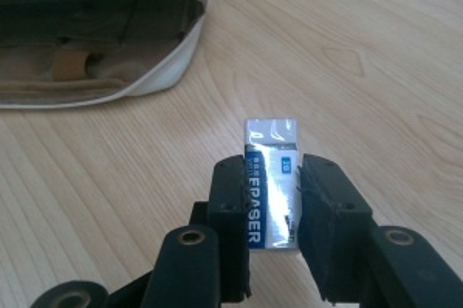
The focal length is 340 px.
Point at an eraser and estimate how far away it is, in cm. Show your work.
Pixel: (271, 183)
Edge pixels: (272, 119), (272, 248)
Size in the image = 248 - 119 = 129 px
Real size: about 3.5 cm
Depth = focal length * real size / size in the image = 340 * 3.5 / 129 = 9.2 cm
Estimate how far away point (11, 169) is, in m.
0.193
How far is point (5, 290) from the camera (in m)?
0.160
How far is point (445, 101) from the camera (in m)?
0.176
